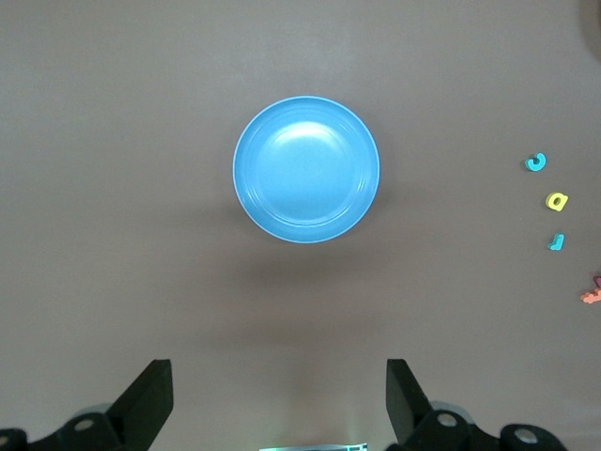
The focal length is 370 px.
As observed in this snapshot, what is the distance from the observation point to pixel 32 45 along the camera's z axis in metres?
0.46

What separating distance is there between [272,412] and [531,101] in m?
0.62

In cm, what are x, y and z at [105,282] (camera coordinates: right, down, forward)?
(-30.2, 8.0, 55.2)

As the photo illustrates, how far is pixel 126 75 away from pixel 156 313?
1.136 feet

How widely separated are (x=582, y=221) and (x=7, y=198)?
84.1 centimetres

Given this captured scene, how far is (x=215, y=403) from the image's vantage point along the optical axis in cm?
61.8

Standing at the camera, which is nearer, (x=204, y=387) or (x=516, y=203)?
(x=516, y=203)

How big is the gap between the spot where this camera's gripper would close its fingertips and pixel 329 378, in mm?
482

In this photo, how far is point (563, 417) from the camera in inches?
25.01

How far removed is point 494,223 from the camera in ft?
1.76

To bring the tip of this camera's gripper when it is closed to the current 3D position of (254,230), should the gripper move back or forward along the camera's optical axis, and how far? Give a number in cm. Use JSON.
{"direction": "forward", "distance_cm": 36.9}

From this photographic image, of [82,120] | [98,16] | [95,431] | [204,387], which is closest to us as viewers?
[95,431]

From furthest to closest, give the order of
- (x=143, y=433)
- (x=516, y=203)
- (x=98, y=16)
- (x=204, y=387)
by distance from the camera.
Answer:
(x=204, y=387)
(x=516, y=203)
(x=98, y=16)
(x=143, y=433)

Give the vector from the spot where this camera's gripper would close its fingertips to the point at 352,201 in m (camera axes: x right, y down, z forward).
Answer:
(0.079, -0.102, 0.348)

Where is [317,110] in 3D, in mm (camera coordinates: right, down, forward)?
(19, -157, 480)

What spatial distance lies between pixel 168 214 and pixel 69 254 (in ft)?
0.54

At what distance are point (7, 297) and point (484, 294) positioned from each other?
739 millimetres

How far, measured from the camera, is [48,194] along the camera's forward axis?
20.22 inches

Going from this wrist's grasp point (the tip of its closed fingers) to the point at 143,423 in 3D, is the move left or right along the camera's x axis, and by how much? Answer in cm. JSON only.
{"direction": "left", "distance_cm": 4.4}

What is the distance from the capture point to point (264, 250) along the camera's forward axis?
1.777ft

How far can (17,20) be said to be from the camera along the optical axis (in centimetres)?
45.5

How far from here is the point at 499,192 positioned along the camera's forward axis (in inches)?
20.65

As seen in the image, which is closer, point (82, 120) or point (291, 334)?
point (82, 120)

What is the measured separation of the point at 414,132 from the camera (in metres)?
0.50

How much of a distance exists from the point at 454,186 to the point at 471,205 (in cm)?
4.0

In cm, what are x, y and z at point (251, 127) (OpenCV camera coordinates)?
(-6.8, -13.4, 47.6)

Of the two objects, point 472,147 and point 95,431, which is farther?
point 472,147
